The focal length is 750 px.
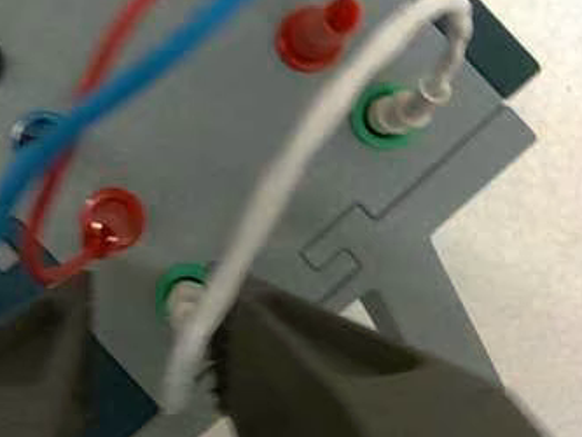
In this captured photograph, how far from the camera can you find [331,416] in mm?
89

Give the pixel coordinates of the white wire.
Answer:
(296, 147)

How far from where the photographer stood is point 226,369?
0.434ft

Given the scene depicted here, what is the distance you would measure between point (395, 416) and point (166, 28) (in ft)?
0.33

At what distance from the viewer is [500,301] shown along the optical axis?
27.0cm

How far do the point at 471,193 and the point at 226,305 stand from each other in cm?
6.7

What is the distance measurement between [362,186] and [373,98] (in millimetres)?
19

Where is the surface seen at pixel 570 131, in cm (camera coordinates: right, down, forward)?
(8.7, -2.9, 26.6)

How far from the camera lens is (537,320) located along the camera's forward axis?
0.894ft

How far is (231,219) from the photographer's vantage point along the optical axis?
164 millimetres

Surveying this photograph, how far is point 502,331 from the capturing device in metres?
0.27

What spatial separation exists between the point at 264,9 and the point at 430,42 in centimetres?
3.5

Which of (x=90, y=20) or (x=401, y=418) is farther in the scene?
(x=90, y=20)

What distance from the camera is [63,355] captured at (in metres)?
0.09

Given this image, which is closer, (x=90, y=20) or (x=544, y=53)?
(x=90, y=20)

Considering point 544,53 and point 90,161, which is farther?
point 544,53

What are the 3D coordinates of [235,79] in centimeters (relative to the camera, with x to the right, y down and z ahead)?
(-1.2, -3.0, 16.1)

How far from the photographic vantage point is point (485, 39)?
0.17m
